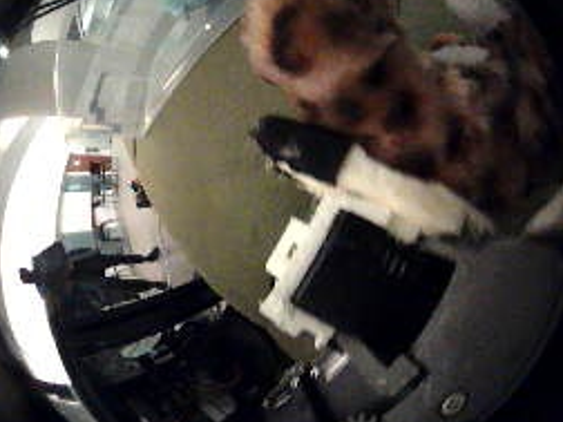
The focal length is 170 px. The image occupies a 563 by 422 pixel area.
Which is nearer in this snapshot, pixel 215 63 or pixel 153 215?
pixel 215 63

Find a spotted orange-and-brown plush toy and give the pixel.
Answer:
(358, 68)

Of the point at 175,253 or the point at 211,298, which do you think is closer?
the point at 211,298

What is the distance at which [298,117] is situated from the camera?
10.5 cm

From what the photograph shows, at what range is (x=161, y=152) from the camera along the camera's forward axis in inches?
9.36

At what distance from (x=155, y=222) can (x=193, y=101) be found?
1911mm

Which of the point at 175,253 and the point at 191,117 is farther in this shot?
the point at 175,253

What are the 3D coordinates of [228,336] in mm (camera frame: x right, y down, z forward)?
(-130, 325, 365)

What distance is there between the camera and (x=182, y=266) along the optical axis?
128.5 centimetres

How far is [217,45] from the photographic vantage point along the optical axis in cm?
13.5

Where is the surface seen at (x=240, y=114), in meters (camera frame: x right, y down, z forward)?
(-0.037, -0.085, 0.132)

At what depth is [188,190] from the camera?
0.195 metres

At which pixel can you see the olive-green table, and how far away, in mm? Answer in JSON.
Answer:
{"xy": [215, 175], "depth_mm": 161}

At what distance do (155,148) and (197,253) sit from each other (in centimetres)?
22.2

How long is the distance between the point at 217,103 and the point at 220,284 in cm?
20.9

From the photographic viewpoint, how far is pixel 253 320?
0.175 m

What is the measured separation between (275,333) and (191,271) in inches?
51.08

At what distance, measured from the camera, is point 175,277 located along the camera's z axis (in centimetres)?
142.2

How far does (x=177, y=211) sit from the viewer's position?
0.225 m
